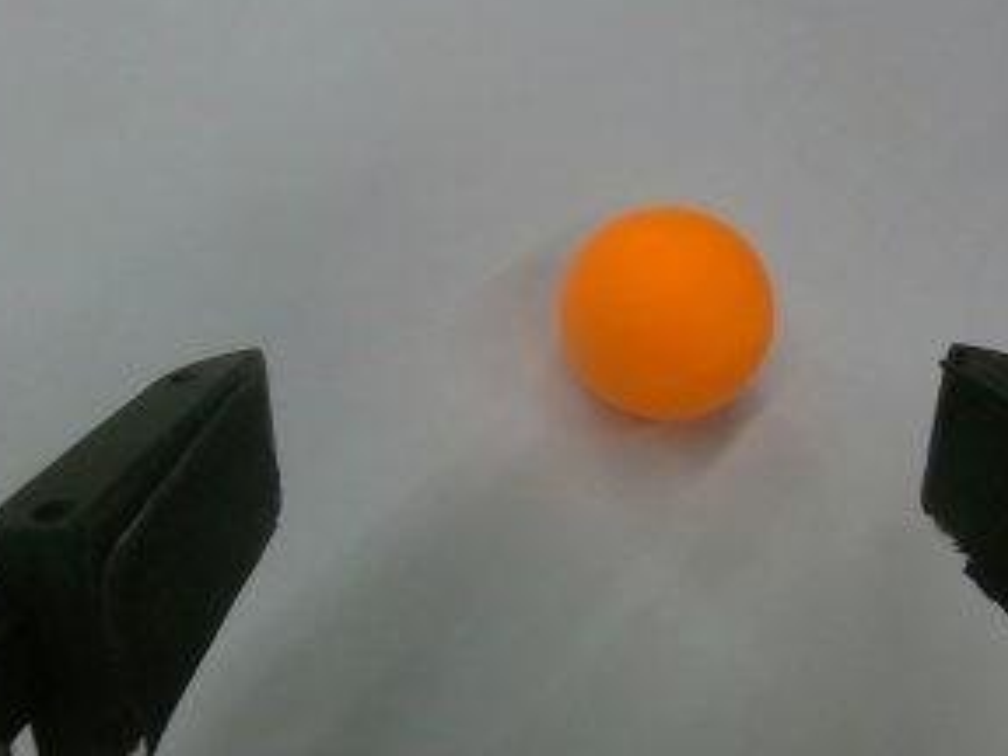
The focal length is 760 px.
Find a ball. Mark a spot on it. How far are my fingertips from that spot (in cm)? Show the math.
Where the fingertips would meet: at (590, 386), depth ~ 11.4 cm
Ball: at (670, 316), depth ~ 12.8 cm
Forward = object depth - fingertip depth = 12.8 - 11.4 = 1.4 cm
Right of the fingertips ~ 1.5 cm
Down from the fingertips ~ -1.1 cm
Distance = sqrt(forward**2 + right**2 + down**2) = sqrt(1.4**2 + 1.5**2 + (-1.1)**2) = 2.3 cm
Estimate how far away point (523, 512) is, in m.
0.14
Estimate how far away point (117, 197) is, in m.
0.17
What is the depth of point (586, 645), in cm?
12.8
